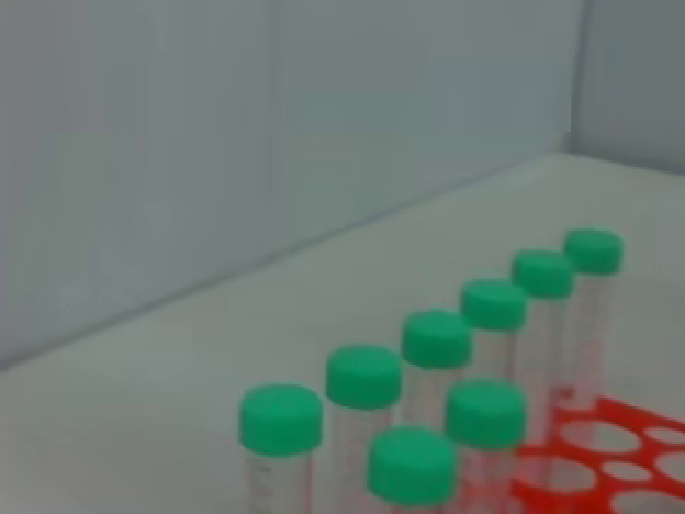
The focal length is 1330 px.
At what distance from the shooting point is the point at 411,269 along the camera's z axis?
0.771 m

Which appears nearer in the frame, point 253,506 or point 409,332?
point 253,506

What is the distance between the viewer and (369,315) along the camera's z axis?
702 millimetres

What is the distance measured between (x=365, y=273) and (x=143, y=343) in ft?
0.526

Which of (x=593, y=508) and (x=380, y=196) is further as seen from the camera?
(x=380, y=196)

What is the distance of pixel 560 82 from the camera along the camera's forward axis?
1.013 metres

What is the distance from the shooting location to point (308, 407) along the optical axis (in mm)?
327

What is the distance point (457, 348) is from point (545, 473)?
9.4 cm

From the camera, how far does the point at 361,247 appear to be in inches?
31.60

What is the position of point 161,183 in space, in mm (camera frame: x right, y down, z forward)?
(-91, -37, 671)

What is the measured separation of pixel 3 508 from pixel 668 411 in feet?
0.982

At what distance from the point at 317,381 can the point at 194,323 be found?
0.281ft

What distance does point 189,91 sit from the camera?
0.669 m

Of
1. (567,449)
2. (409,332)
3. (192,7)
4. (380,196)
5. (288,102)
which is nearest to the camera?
(409,332)

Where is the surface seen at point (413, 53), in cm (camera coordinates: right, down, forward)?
(4.4, -12.7, 83.4)

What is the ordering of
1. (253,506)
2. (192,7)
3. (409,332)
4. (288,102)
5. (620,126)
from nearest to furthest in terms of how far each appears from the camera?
1. (253,506)
2. (409,332)
3. (192,7)
4. (288,102)
5. (620,126)

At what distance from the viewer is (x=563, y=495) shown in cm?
43.0

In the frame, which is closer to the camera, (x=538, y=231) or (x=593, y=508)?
(x=593, y=508)

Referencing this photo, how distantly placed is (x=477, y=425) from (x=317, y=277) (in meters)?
0.417

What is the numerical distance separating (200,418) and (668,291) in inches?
12.22

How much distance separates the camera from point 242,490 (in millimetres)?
521

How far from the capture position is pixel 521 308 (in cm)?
41.1

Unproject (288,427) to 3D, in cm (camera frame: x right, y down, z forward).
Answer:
(-1.3, 4.1, 32.2)
